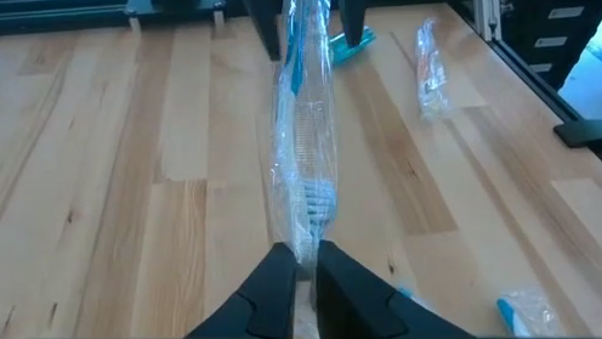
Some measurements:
[request] Camera-wise, point (425, 320) or point (549, 226), which is closer? Answer in JSON.
[reply] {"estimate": "point (425, 320)"}
[request] What's the z-distance of point (185, 58) from the camera? In m, please. Answer in JSON.
[reply] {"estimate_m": 0.444}
[request] Give me the direct distance from point (185, 58) to point (91, 60). In m, please. Answer in JSON.
[reply] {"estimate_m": 0.111}
[request] need distance point (597, 91) to point (532, 202)
In m, please. Answer in JSON.
[reply] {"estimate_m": 2.047}
